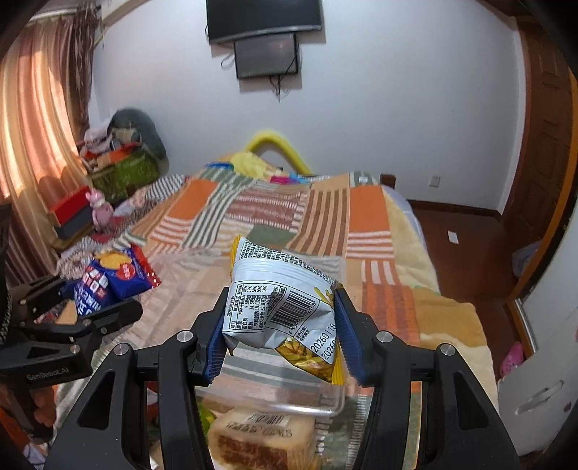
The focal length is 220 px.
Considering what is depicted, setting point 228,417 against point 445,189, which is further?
point 445,189

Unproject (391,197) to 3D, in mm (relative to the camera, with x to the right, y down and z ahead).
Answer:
(292, -115, 540)

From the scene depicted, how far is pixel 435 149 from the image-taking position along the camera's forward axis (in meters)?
1.240

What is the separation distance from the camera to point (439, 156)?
126.0 centimetres

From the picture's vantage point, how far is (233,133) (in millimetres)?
1438

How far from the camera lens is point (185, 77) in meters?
1.181

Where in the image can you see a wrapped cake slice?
(260,438)

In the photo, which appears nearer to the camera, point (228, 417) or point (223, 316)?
point (223, 316)

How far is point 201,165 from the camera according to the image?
1.621 meters

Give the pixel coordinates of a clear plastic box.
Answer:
(318, 401)

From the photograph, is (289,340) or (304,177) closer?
(289,340)

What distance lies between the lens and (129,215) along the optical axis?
0.922 meters

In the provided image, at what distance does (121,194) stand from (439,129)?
234.4cm

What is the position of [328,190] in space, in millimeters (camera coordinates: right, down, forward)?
(136, -149, 643)

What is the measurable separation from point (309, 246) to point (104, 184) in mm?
1693

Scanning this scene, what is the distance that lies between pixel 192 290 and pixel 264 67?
4.422 ft

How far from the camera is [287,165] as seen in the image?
59.89 inches

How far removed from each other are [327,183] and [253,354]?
0.562 meters

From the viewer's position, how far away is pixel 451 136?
1.143 metres
